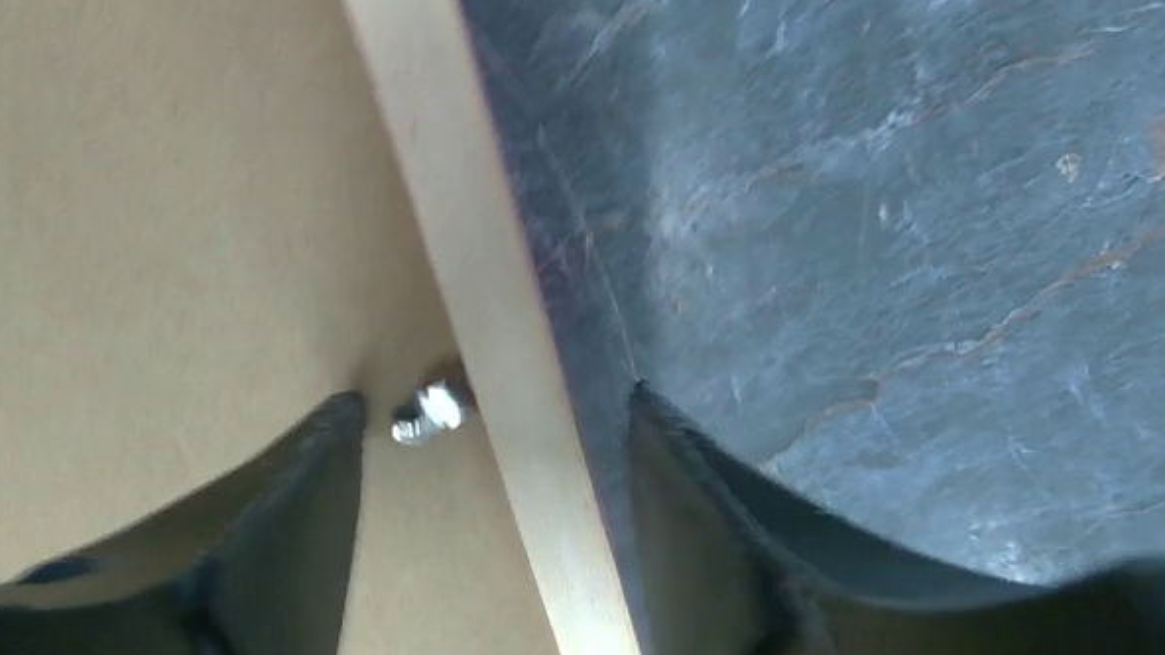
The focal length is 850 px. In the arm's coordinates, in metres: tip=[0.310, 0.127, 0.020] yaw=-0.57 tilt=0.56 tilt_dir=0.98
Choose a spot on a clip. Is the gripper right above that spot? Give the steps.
Clip: at (429, 410)
Going straight down, the gripper lands at: (494, 400)
Offset right in the picture ≈ -0.012 m
Offset up in the picture ≈ -0.004 m
Picture right, in the arm's axes = (cos(yaw), sin(yaw)) = (cos(-0.57), sin(-0.57)) = (0.842, -0.540)
Picture up, in the arm's axes = (-sin(yaw), cos(yaw)) = (0.540, 0.842)
Move = offset right × picture right + offset up × picture up = -0.012 × (0.842, -0.540) + (-0.004) × (0.540, 0.842) = (-0.012, 0.003) m
New position = tip + move = (0.310, 0.127) + (-0.012, 0.003) = (0.298, 0.130) m
Length of the move = √((-0.012)² + 0.003²) = 0.012 m
Lined up (within 0.02 m)? 0.012 < 0.02, so yes
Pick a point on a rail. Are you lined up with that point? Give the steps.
Rail: at (431, 115)
Going straight down, the gripper lands at: (494, 400)
Offset right in the picture ≈ -0.009 m
Offset up in the picture ≈ 0.050 m
Picture right, in the arm's axes = (cos(yaw), sin(yaw)) = (cos(-0.57), sin(-0.57)) = (0.842, -0.540)
Picture up, in the arm's axes = (-sin(yaw), cos(yaw)) = (0.540, 0.842)
Move = offset right × picture right + offset up × picture up = -0.009 × (0.842, -0.540) + 0.050 × (0.540, 0.842) = (0.019, 0.047) m
New position = tip + move = (0.310, 0.127) + (0.019, 0.047) = (0.329, 0.174) m
Length of the move = √(0.019² + 0.047²) = 0.051 m
Lined up (within 0.02 m)? 0.051 ≥ 0.02, so no
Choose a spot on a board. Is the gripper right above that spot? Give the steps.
Board: at (8, 174)
Going straight down, the gripper lands at: (494, 400)
Offset right in the picture ≈ -0.083 m
Offset up in the picture ≈ 0.039 m
Picture right, in the arm's axes = (cos(yaw), sin(yaw)) = (cos(-0.57), sin(-0.57)) = (0.842, -0.540)
Picture up, in the arm's axes = (-sin(yaw), cos(yaw)) = (0.540, 0.842)
Move = offset right × picture right + offset up × picture up = -0.083 × (0.842, -0.540) + 0.039 × (0.540, 0.842) = (-0.049, 0.078) m
New position = tip + move = (0.310, 0.127) + (-0.049, 0.078) = (0.261, 0.205) m
Length of the move = √((-0.049)² + 0.078²) = 0.092 m
Lined up (within 0.02 m)? 0.092 ≥ 0.02, so no
